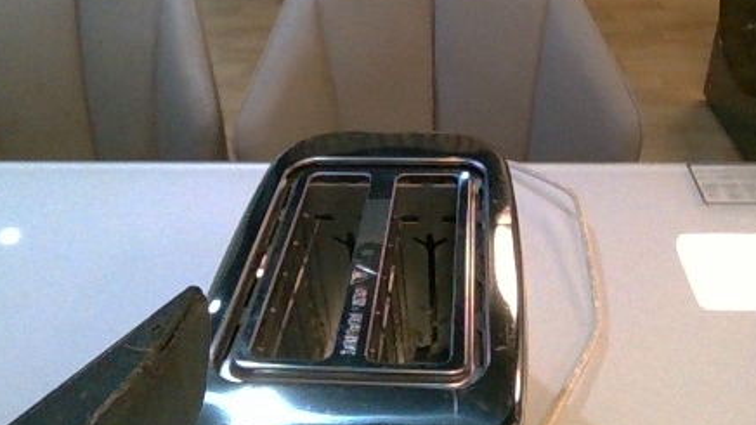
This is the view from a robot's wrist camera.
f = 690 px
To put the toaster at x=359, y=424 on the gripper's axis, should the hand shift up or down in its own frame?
down
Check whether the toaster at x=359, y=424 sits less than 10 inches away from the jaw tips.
yes
